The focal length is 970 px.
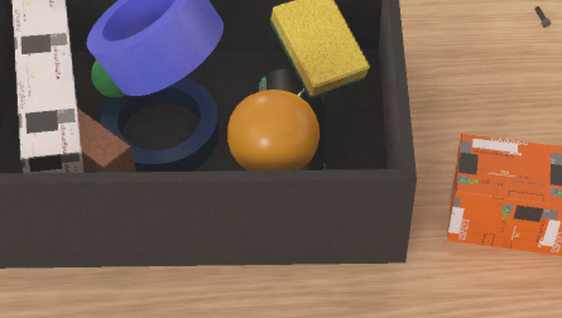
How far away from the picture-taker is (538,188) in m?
0.78

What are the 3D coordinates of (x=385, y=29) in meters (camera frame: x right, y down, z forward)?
(0.096, -0.119, 0.882)

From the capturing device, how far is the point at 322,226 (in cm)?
77.9

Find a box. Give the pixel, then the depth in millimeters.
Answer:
[46,86], 819 millimeters

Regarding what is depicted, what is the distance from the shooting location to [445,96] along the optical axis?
0.94 meters

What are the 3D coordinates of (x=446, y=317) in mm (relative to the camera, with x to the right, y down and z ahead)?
(135, 129, 790)

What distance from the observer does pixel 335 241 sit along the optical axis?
2.614ft

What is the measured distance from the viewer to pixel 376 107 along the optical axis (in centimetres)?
92.6

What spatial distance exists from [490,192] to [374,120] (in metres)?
0.17

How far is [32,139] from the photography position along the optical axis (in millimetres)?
782

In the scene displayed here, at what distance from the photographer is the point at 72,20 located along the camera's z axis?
948 mm

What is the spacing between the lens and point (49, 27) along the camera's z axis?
863 mm
